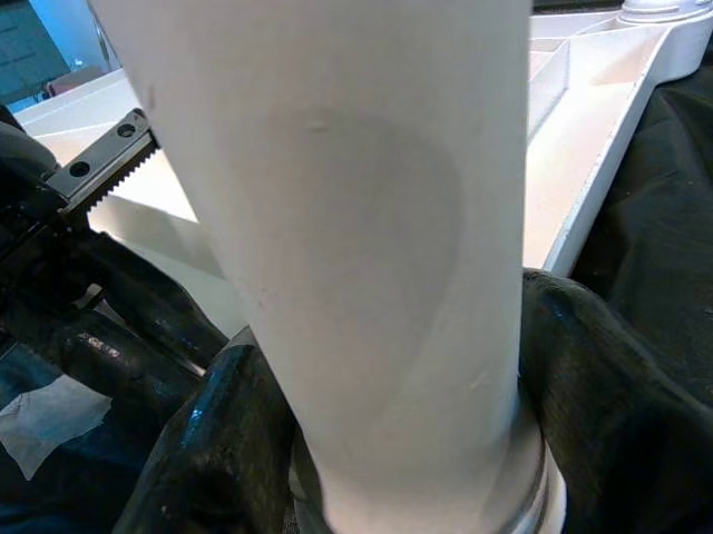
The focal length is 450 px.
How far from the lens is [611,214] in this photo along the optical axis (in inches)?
8.70

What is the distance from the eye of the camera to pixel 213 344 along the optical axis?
13.6cm

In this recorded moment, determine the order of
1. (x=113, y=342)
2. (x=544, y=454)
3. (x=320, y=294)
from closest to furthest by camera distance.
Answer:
(x=320, y=294), (x=544, y=454), (x=113, y=342)

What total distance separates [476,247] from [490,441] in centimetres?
3.1

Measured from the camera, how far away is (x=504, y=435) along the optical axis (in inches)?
2.66

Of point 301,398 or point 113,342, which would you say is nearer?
point 301,398

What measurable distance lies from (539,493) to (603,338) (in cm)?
3.0

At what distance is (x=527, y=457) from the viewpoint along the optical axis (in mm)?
72

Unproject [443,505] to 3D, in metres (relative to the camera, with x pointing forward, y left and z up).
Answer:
(0.068, -0.013, -0.037)

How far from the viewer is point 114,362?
0.126 metres

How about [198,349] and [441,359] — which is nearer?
[441,359]

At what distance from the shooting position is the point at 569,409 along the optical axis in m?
0.063

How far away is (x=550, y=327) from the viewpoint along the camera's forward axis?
6.8 centimetres

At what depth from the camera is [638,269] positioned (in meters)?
0.186

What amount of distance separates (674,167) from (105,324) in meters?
0.285

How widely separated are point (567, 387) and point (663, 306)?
13.6 centimetres

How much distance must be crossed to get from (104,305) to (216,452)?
0.101m

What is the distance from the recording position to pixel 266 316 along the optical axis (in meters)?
0.057

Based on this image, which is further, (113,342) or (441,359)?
(113,342)

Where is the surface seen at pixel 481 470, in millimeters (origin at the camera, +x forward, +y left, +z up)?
(66, -19, -31)

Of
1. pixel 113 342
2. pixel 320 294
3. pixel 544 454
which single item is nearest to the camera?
pixel 320 294

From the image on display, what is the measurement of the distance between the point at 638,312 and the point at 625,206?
0.258 ft

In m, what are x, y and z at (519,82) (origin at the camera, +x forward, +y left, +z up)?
(0.053, -0.019, 0.021)
